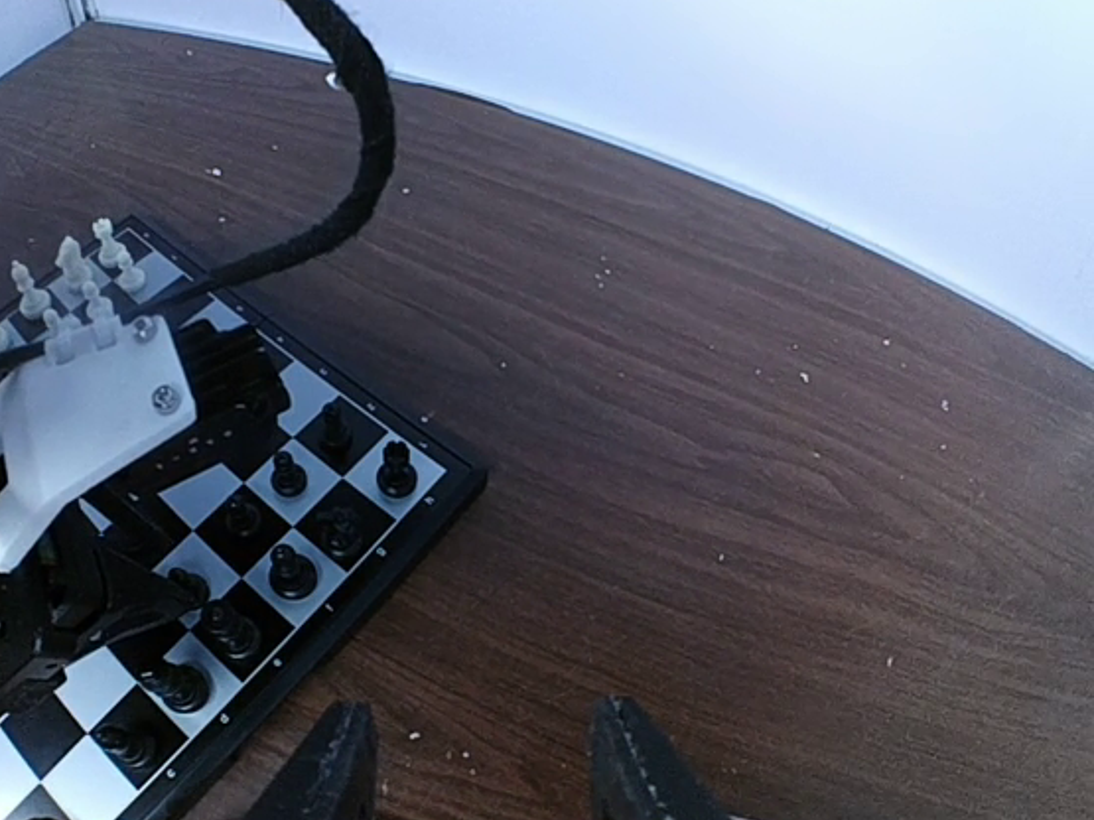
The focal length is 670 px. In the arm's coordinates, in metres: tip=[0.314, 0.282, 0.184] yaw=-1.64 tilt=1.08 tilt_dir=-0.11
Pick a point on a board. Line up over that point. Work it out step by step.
Board: at (40, 765)
Spot straight below the gripper: (457, 788)
Gap right in the picture ≈ -0.169 m
Gap up in the picture ≈ -0.013 m, after correcting for the viewing angle (in raw pixels, the point is above the landing spot)
Picture right, in the arm's axes = (cos(yaw), sin(yaw)) = (cos(-1.64), sin(-1.64)) = (-0.069, -0.998)
Picture up, in the arm's axes = (-sin(yaw), cos(yaw)) = (0.998, -0.069)
Move = gap right × picture right + gap up × picture up = -0.169 × (-0.069, -0.998) + (-0.013) × (0.998, -0.069) = (-0.001, 0.170) m
New position = tip + move = (0.314, 0.282) + (-0.001, 0.170) = (0.313, 0.452) m
Distance to move = √((-0.001)² + 0.170²) = 0.170 m
Lined up before moving (within 0.02 m)? 0.170 ≥ 0.02, so no
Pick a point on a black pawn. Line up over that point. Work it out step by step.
Black pawn: at (294, 576)
Spot straight below the gripper: (457, 788)
Gap right in the picture ≈ -0.066 m
Gap up in the picture ≈ 0.081 m
Picture right, in the arm's axes = (cos(yaw), sin(yaw)) = (cos(-1.64), sin(-1.64)) = (-0.069, -0.998)
Picture up, in the arm's axes = (-sin(yaw), cos(yaw)) = (0.998, -0.069)
Move = gap right × picture right + gap up × picture up = -0.066 × (-0.069, -0.998) + 0.081 × (0.998, -0.069) = (0.085, 0.060) m
New position = tip + move = (0.314, 0.282) + (0.085, 0.060) = (0.399, 0.342) m
Distance to move = √(0.085² + 0.060²) = 0.104 m
Lined up before moving (within 0.02 m)? 0.104 ≥ 0.02, so no
